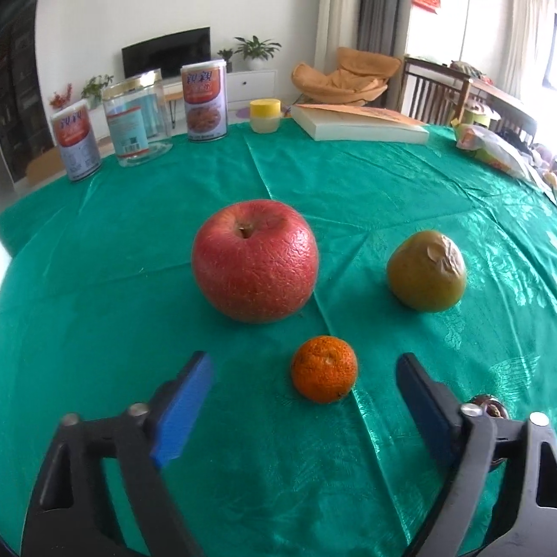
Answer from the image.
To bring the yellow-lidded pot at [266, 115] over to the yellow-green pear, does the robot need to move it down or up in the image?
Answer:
Down
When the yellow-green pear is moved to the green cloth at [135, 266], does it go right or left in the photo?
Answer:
Left
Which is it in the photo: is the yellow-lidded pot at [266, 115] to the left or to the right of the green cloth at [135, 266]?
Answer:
Right
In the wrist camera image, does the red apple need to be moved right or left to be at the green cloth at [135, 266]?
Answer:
Left
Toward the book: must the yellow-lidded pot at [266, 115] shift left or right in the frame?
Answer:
Right
